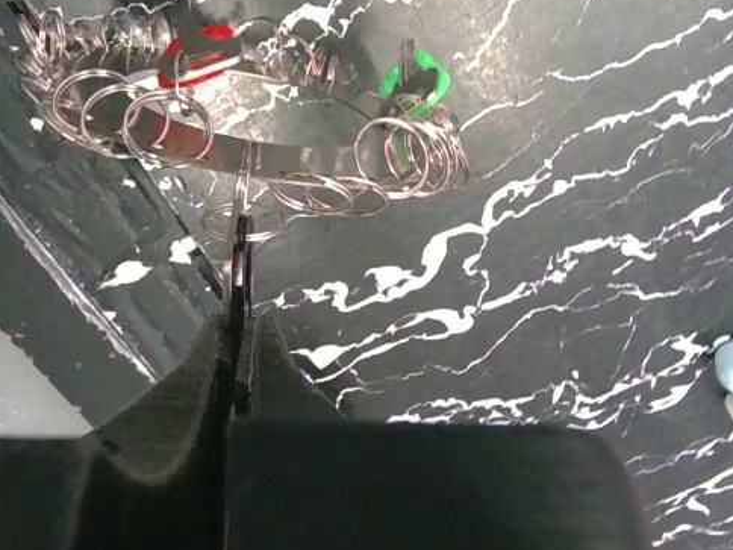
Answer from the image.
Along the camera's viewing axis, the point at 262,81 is 29.0 cm out.
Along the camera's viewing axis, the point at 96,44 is 27.2 cm out.
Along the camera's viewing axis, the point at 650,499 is 47.8 cm out.
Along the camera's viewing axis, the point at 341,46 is 29.3 cm out.
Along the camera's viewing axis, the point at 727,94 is 32.9 cm out.
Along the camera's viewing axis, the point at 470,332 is 38.6 cm out.
